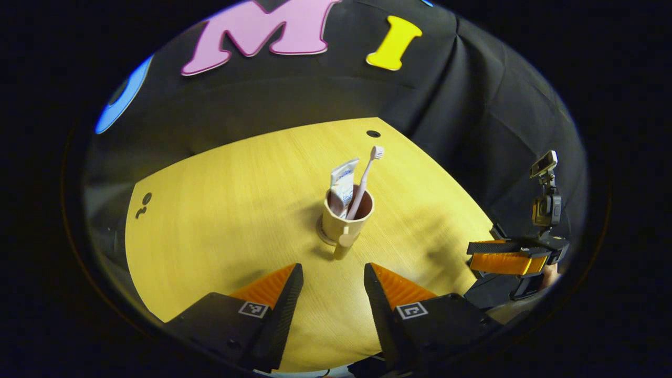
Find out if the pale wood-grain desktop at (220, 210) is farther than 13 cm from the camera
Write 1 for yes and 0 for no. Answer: 1
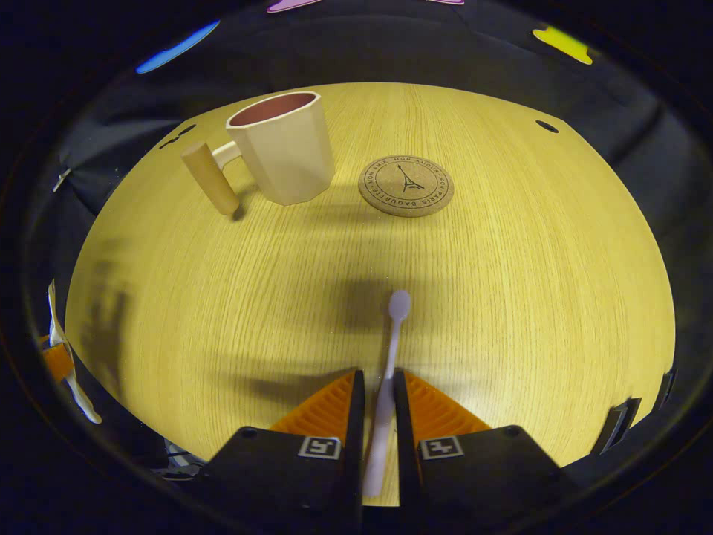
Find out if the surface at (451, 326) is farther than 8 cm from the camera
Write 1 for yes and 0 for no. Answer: 1
